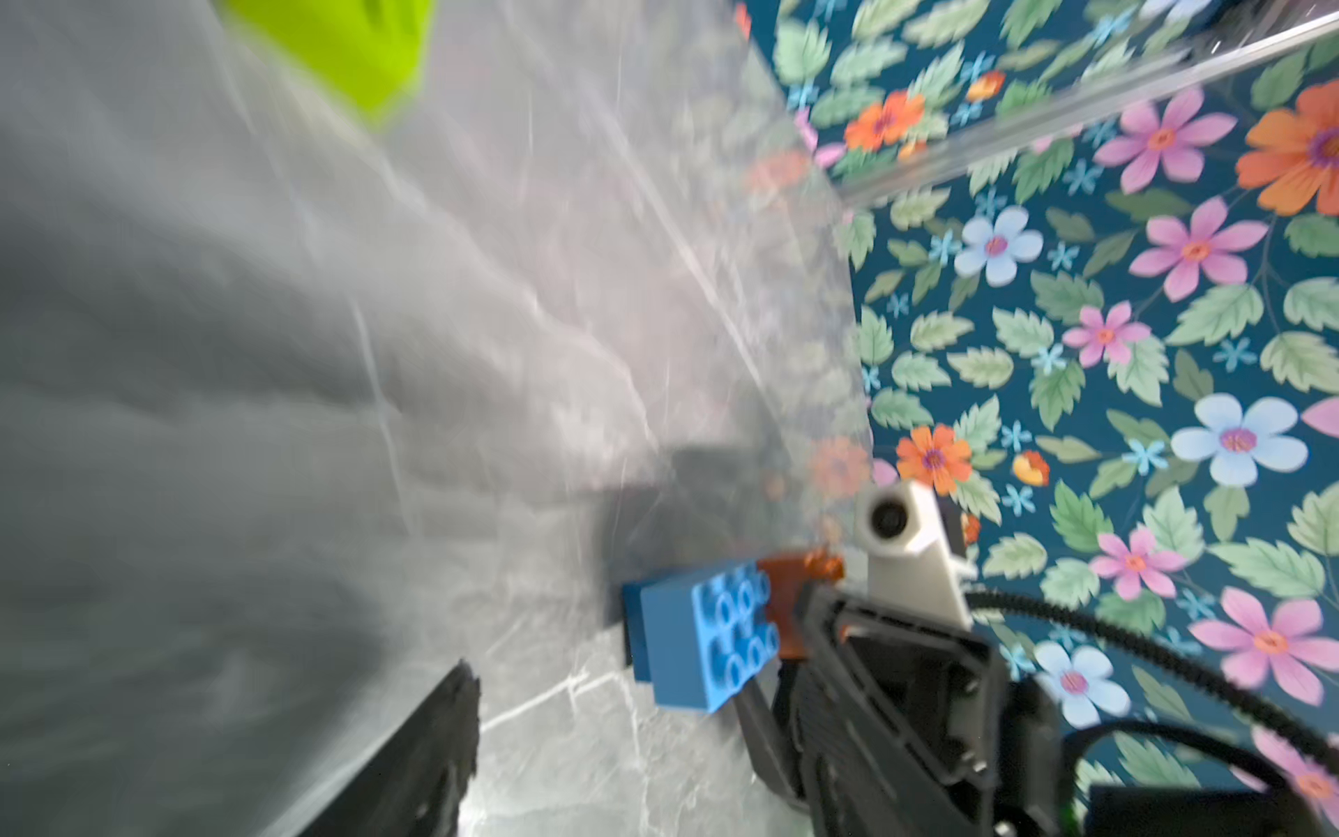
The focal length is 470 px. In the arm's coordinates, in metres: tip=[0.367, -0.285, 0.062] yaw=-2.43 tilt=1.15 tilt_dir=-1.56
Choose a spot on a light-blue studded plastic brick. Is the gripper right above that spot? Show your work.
Light-blue studded plastic brick: at (713, 640)
Where the gripper would land: (492, 664)
Gap right in the image ≈ 0.054 m
Gap up in the image ≈ 0.002 m
Image right, in the arm's axes = (cos(yaw), sin(yaw)) = (cos(-2.43), sin(-2.43)) = (-0.757, -0.653)
Image up, in the arm's axes = (-sin(yaw), cos(yaw)) = (0.653, -0.757)
Move = gap right × image right + gap up × image up = 0.054 × (-0.757, -0.653) + 0.002 × (0.653, -0.757) = (-0.040, -0.037) m
Target = tip + move = (0.367, -0.285) + (-0.040, -0.037) = (0.327, -0.322) m
Length of the move = √((-0.040)² + (-0.037)²) = 0.054 m
Lined up (within 0.02 m)? 0.054 ≥ 0.02, so no
